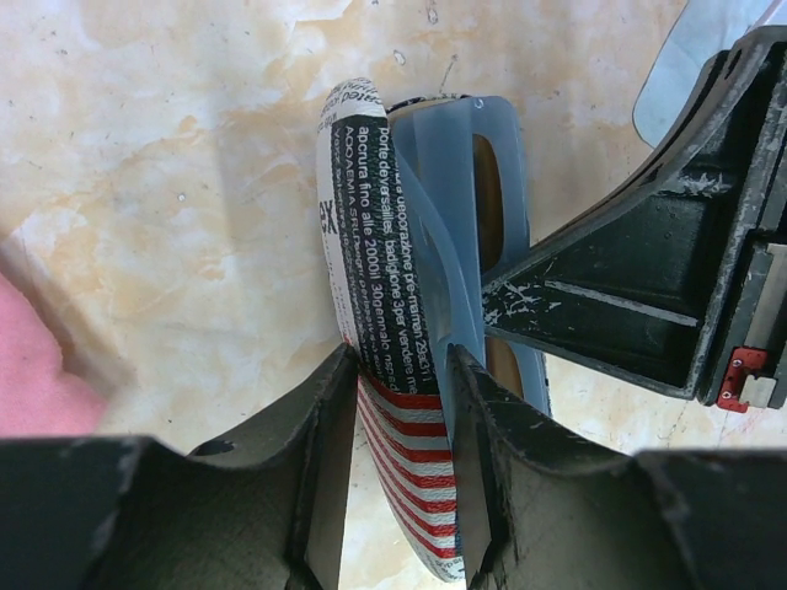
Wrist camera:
**Question:** Does the TCP fall short of the sunglasses seen at (x=474, y=161) after 0.1 m along its heading?
[A] Yes
[B] No
**Answer:** B

**Question:** how much distance between gripper fingers and the case seen at (x=370, y=246)
[A] 0.019 m
[B] 0.038 m
[C] 0.010 m
[D] 0.074 m
**Answer:** B

**Question:** How far should you strafe to line up with the sunglasses seen at (x=474, y=161)?
[A] left by 0.024 m
[B] right by 0.024 m
**Answer:** B

